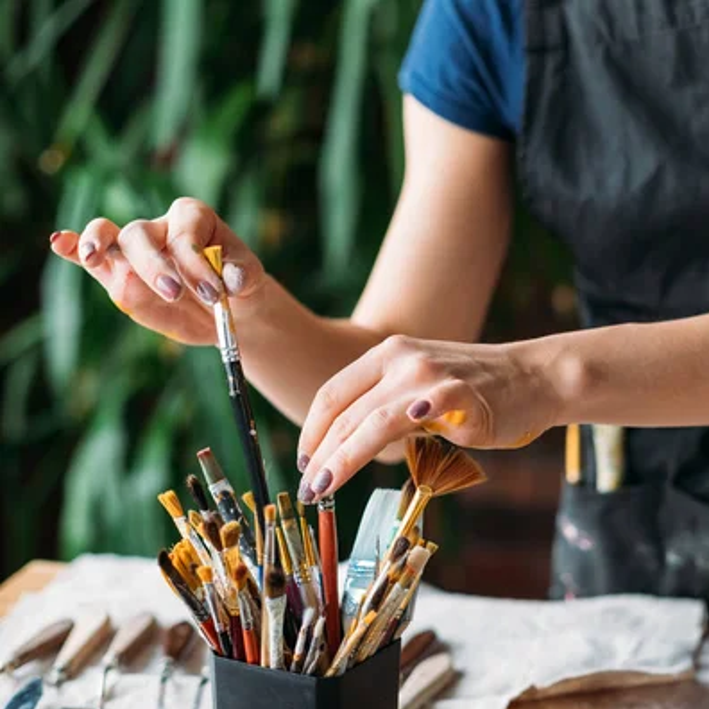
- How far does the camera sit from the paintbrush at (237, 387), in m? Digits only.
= 1.165
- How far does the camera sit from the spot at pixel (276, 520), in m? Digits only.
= 1.113
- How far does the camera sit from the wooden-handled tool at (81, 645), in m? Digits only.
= 1.301
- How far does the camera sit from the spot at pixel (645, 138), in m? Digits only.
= 1.467
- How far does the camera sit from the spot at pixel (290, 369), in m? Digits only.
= 1.353
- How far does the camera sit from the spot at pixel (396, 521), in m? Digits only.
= 1.152
